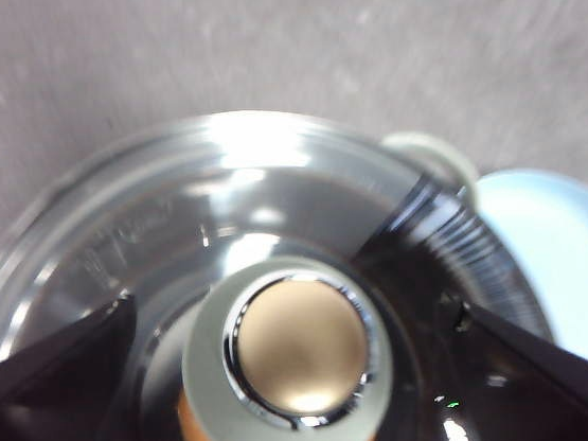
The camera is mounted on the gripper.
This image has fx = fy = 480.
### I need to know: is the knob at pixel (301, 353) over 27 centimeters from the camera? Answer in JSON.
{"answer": false}

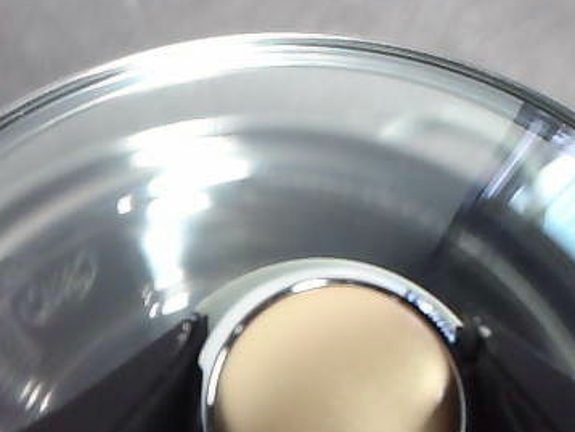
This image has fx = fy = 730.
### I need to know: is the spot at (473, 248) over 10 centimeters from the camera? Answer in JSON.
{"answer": true}

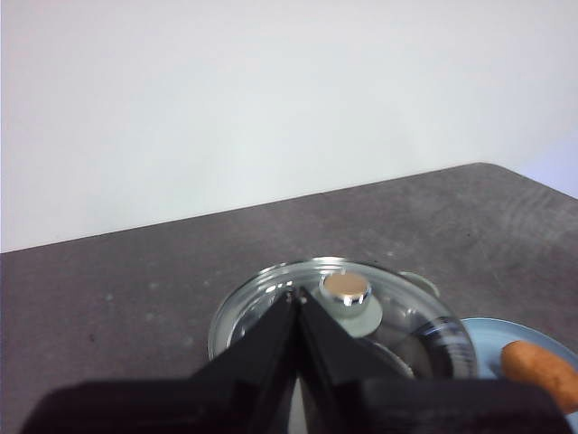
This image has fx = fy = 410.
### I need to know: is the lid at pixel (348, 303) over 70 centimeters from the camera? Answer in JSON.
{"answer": false}

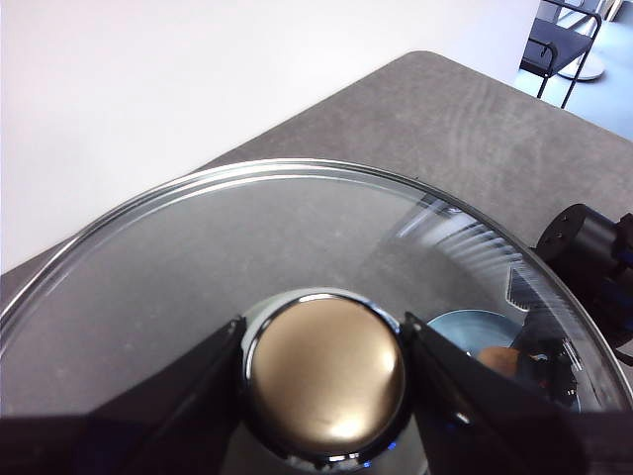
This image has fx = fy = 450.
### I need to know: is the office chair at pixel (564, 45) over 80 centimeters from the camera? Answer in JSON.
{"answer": true}

